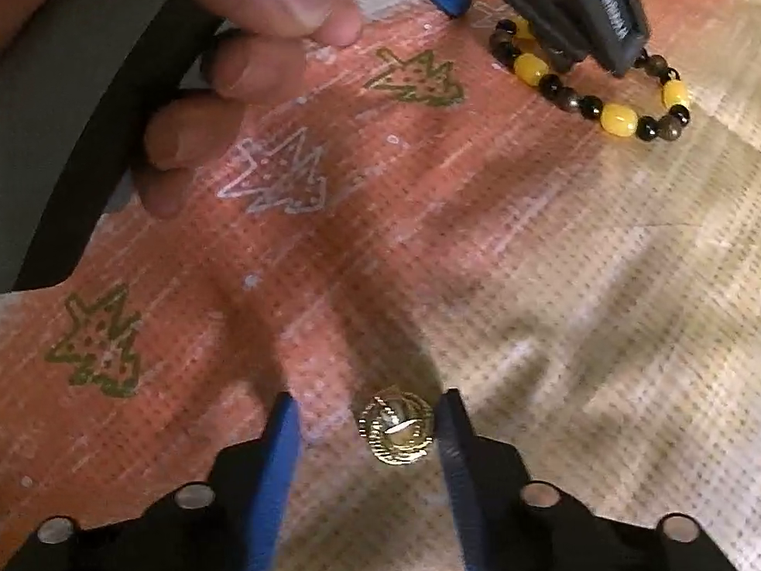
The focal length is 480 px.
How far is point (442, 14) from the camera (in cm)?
18.7
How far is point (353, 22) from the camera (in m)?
0.102
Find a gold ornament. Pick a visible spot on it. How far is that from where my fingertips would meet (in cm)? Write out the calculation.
Where the fingertips would meet: pixel (379, 426), depth ≈ 12.9 cm
Gold ornament: pixel (397, 432), depth ≈ 12.0 cm
Forward = object depth − fingertip depth = 12.0 − 12.9 = -0.9 cm
Right of the fingertips ≈ 0.5 cm
Down from the fingertips ≈ -0.1 cm
Straight-line distance = √(forward² + right² + down²) = √((-0.9)² + 0.5² + (-0.1)²) = 1.0 cm
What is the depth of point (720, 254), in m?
0.133
